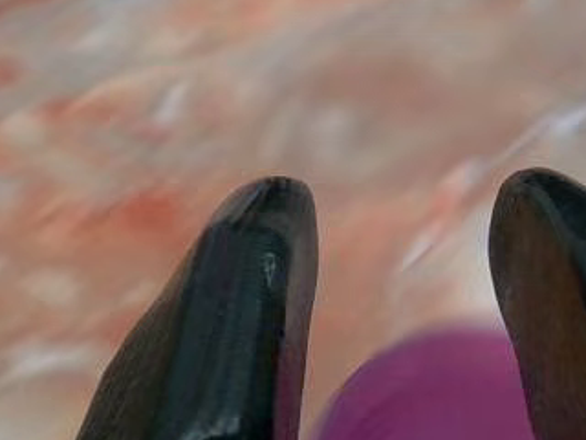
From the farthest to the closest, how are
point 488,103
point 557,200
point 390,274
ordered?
1. point 488,103
2. point 390,274
3. point 557,200

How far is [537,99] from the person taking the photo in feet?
1.090

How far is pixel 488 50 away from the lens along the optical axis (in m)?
0.359

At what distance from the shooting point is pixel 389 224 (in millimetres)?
287

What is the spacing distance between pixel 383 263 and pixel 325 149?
6.6 cm

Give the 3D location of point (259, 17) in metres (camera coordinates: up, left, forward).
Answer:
(0.108, 0.018, 0.390)

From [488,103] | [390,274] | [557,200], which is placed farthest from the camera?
[488,103]

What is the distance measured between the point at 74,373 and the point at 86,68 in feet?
0.556

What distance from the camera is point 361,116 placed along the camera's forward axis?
33.1 centimetres

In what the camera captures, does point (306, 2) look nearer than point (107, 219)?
No

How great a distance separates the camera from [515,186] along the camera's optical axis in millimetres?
97

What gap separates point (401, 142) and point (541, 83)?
0.079 m

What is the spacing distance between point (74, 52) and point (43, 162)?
3.15 inches

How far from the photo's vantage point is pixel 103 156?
323 mm

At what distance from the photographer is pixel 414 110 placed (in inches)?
13.02

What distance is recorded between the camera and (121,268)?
0.282m

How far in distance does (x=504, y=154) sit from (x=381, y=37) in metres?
0.101

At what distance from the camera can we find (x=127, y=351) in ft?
0.235

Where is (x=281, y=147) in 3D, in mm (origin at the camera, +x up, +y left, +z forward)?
(32, 5, 320)

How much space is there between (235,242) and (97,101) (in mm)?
291

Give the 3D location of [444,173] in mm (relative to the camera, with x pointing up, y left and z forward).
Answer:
(20, -63, 304)

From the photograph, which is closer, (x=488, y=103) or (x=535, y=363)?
(x=535, y=363)

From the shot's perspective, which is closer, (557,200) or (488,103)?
(557,200)
